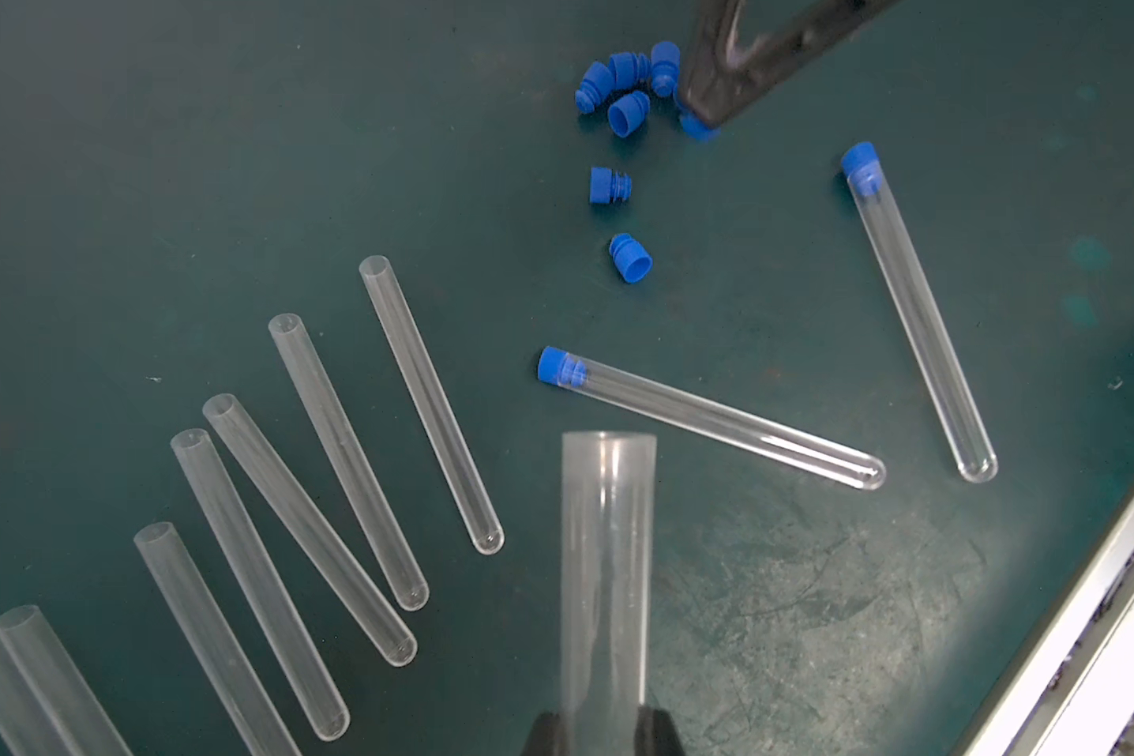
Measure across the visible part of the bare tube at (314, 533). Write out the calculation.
True span ≈ 15.6 cm
Edges: (213, 397), (409, 662)
Span in the image = √((409 - 213)² + (662 - 397)²) = 330 px
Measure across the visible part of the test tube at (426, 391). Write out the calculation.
True span ≈ 15.6 cm
Edges: (369, 256), (494, 552)
Span in the image = √((494 - 369)² + (552 - 256)²) = 321 px
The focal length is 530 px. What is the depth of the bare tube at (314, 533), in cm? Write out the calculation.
Distance = focal length × true span / span in the image = 530 × 15.6 / 330 = 25.1 cm
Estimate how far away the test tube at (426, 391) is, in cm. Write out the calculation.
Distance = focal length × true span / span in the image = 530 × 15.6 / 321 = 25.8 cm
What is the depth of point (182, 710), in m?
0.23
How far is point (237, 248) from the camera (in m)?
0.28
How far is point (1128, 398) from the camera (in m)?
0.24
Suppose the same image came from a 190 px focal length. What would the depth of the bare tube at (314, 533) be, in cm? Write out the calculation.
Distance = focal length × true span / span in the image = 190 × 15.6 / 330 = 9.0 cm
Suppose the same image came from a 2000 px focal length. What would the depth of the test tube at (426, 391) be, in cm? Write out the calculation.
Distance = focal length × true span / span in the image = 2000 × 15.6 / 321 = 97.2 cm
